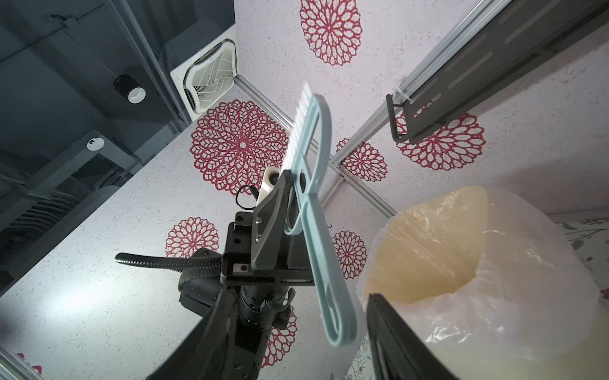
Question: So how far is the spot at column 135, row 336 from the pale blue handle at column 337, row 312, in centimetres? Answer in a sentence.
Answer: The real-world distance between the spot at column 135, row 336 and the pale blue handle at column 337, row 312 is approximately 83.1 cm.

Question: I want to know how far the spot at column 547, row 266 is from the camera. In centimetres, please. Answer in a sentence.
Answer: The camera sees the spot at column 547, row 266 at a depth of 20.7 cm.

Question: Compute the norm of the vector from the spot at column 547, row 266 to the spot at column 523, row 221. In centimetres, please. Answer in a sentence.
Answer: Between the spot at column 547, row 266 and the spot at column 523, row 221, the distance is 5.5 cm.

Question: Compare the pale blue handle at column 337, row 312 with the spot at column 204, row 279: which one is closer to the camera? Answer in a sentence.
Answer: Of the pale blue handle at column 337, row 312 and the spot at column 204, row 279, the one in front from the camera's view is the pale blue handle at column 337, row 312.

Question: depth from camera for the spot at column 170, row 195
In centimetres, please. Answer in a sentence.
Answer: The range from the camera to the spot at column 170, row 195 is 74.4 cm.

Question: The spot at column 135, row 336: how much farther than the spot at column 445, row 253, in centimetres? Answer in a sentence.
Answer: The range offset of the spot at column 135, row 336 beyond the spot at column 445, row 253 is 25.1 cm.

Question: For the spot at column 369, row 53 and the spot at column 523, row 221, which is farther from the camera? Answer in a sentence.
Answer: Of the spot at column 369, row 53 and the spot at column 523, row 221, the more distant from the viewpoint is the spot at column 369, row 53.

Question: how far is it the spot at column 369, row 53 to the spot at column 170, row 195
In centimetres, please. Answer in a sentence.
Answer: The vector from the spot at column 369, row 53 to the spot at column 170, row 195 has a length of 73.9 cm.

